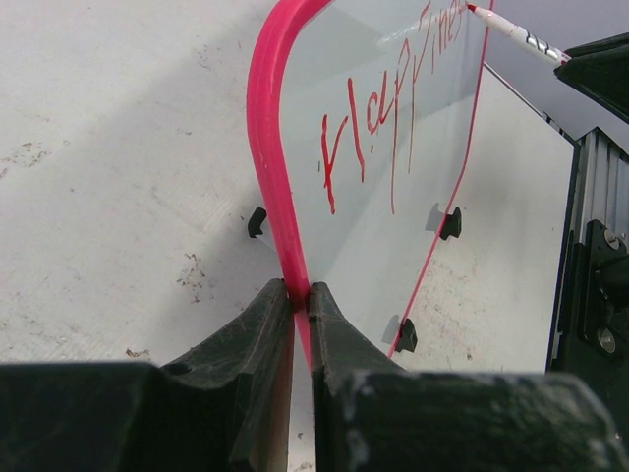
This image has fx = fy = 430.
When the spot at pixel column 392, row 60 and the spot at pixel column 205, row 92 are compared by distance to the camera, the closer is the spot at pixel column 392, row 60.
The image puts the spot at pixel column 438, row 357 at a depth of 38.6 cm.
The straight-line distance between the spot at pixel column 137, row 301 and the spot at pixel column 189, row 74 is 20.9 cm.
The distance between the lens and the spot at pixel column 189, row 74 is 37.7 cm.
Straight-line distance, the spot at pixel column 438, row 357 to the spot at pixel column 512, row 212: 23.2 cm.
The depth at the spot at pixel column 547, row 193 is 57.4 cm.
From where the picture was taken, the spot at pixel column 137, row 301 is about 28.5 cm away.
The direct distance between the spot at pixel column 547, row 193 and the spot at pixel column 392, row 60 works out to 48.7 cm.
